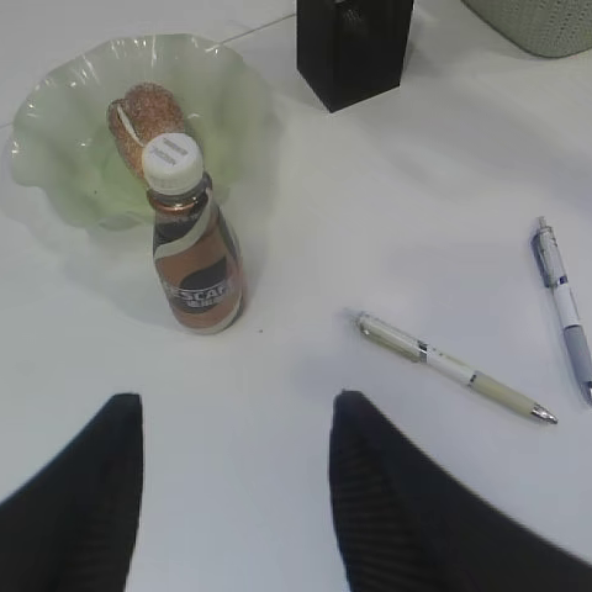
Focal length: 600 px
Q: Approach-axis distance from fingertips to the beige pen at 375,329, please. Answer in centimeters. Leave out the unit.
A: 27.7
Q: does the gripper's pointing line pass within 5 cm of the pen holder at 350,40
(yes/no)
A: no
Q: Side of the coffee bottle with respect to the end effector: left or right?
A: left
Q: what sideways move puts the gripper in line with the bread? Answer in centimeters.
A: 6.6 left
Q: How far to the left or right of where the gripper is pointing is the beige pen? Answer in centimeters.
A: 10.0 right
